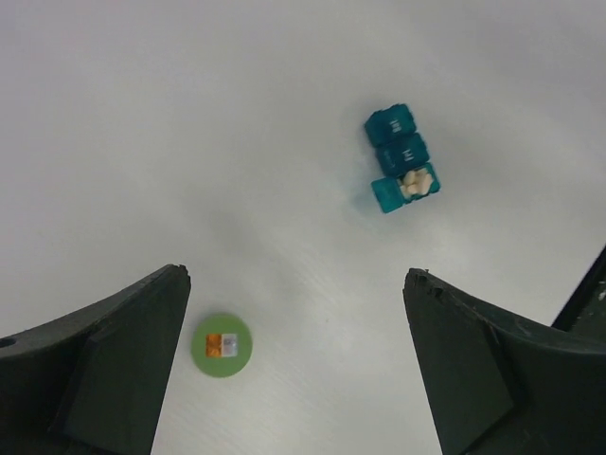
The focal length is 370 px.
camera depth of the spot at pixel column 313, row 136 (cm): 34.2
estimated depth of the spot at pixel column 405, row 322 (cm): 33.9
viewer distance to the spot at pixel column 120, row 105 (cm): 31.9
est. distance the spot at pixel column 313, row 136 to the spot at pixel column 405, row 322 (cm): 19.0
